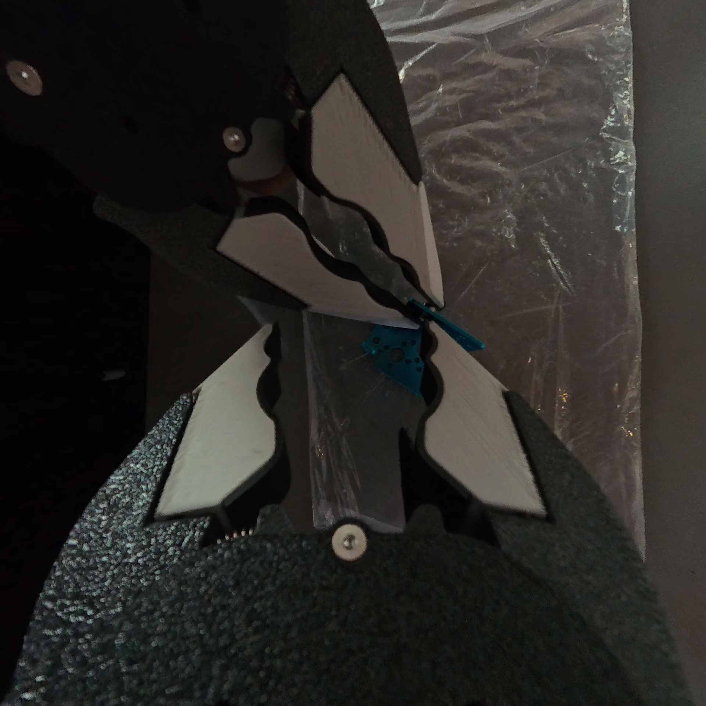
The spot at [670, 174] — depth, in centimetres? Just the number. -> 14.9
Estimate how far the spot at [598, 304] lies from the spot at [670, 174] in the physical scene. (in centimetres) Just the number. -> 7.3
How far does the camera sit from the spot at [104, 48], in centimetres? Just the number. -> 6.7
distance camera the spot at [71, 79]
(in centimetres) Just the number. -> 6.9
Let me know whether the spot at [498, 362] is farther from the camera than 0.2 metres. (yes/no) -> No
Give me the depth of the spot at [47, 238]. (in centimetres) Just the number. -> 13.4
